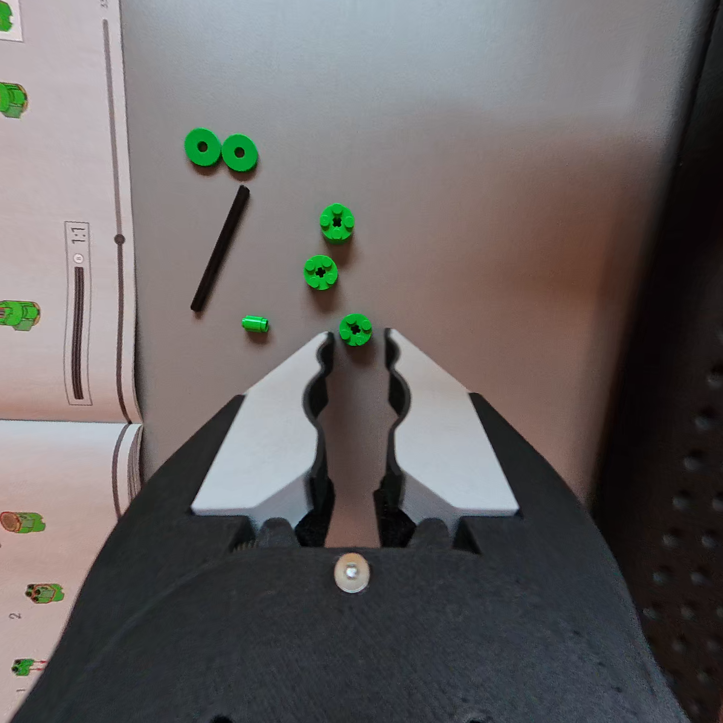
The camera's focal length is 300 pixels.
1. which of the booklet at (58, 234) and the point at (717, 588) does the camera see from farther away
The point at (717, 588)
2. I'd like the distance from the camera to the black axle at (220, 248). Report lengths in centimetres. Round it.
14 centimetres
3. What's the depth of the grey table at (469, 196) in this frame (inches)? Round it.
6 inches
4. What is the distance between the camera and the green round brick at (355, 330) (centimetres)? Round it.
15 centimetres
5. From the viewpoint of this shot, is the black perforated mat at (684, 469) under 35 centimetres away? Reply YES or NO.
YES
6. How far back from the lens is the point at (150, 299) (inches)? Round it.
6 inches
